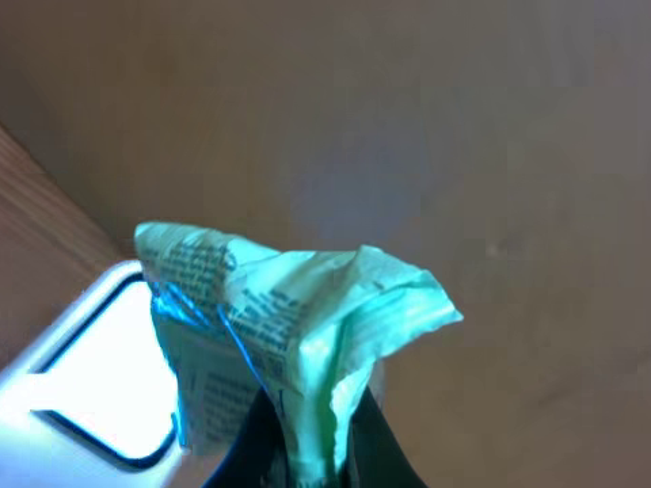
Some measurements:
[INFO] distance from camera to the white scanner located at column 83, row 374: 208 millimetres
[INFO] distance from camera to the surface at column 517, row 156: 224 millimetres
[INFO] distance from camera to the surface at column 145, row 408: 215 millimetres
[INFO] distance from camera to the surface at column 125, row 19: 284 millimetres
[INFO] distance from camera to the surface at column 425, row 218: 255 millimetres
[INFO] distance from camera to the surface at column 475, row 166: 233 millimetres
